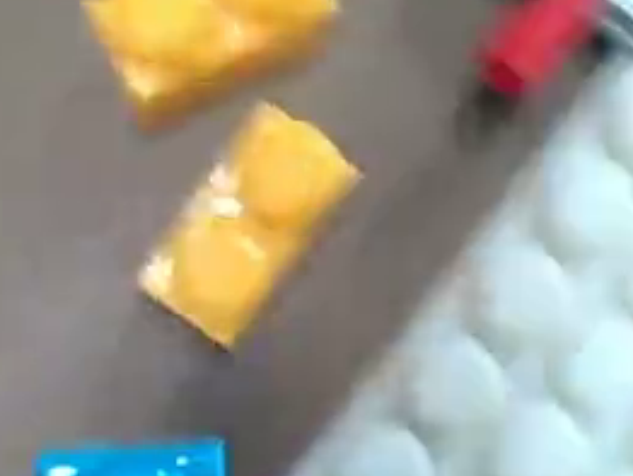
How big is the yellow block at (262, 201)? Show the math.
True size ≈ 6.1 cm
Edges: (179, 314), (318, 128)
Size in the image = √((318 − 179)² + (314 − 128)²) = 232 px
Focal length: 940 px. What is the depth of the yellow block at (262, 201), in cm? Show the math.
Distance from the camera = focal length × true size ÷ size in the image = 940 × 6.1 ÷ 232 = 24.7 cm
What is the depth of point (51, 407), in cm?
29.8
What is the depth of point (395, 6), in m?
0.30
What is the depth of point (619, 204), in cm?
25.9
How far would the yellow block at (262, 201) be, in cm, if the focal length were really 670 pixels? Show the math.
Distance from the camera = focal length × true size ÷ size in the image = 670 × 6.1 ÷ 232 = 17.6 cm
